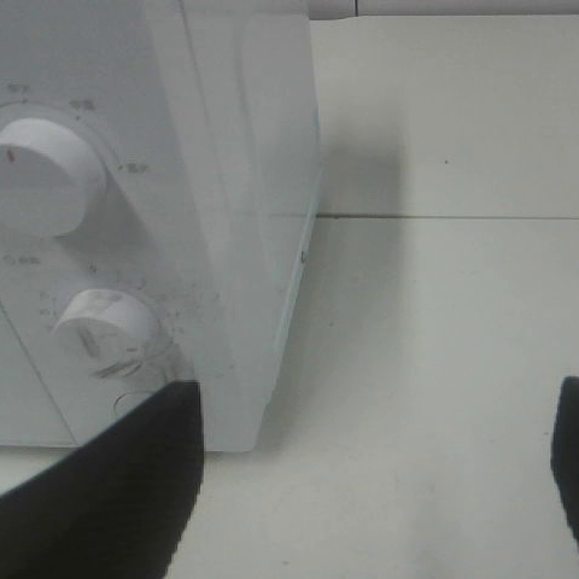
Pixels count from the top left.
Measured from the fingertips in the gripper frame, the round button at pixel (x=48, y=175) lies 103 millimeters left, 30 millimeters up and 92 millimeters forward.
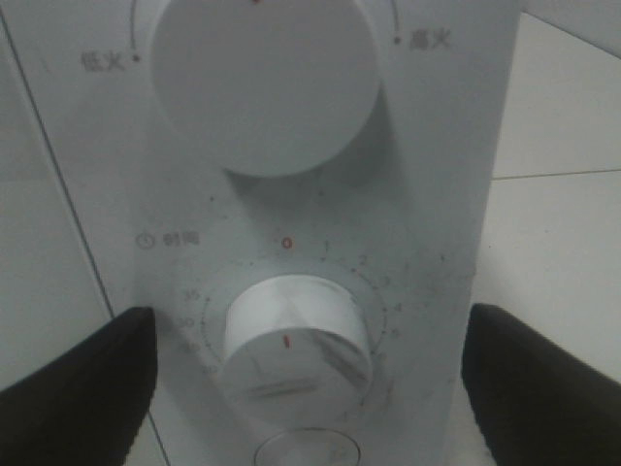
Measured from the fingertips in the gripper frame, the round button at pixel (x=268, y=83) lies 7 millimeters left, 64 millimeters up and 22 millimeters back.
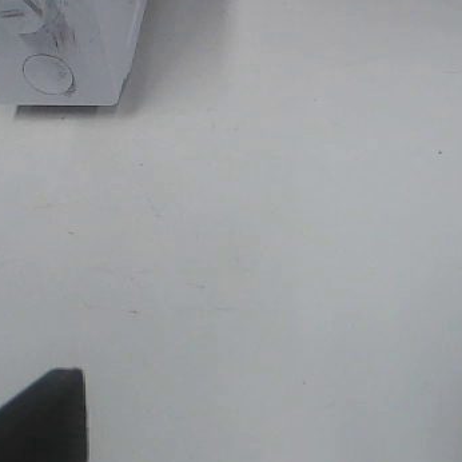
Measured from the fingertips in the gripper frame, the round button at pixel (x=48, y=74) lies 162 millimeters left, 11 millimeters up and 406 millimeters forward.
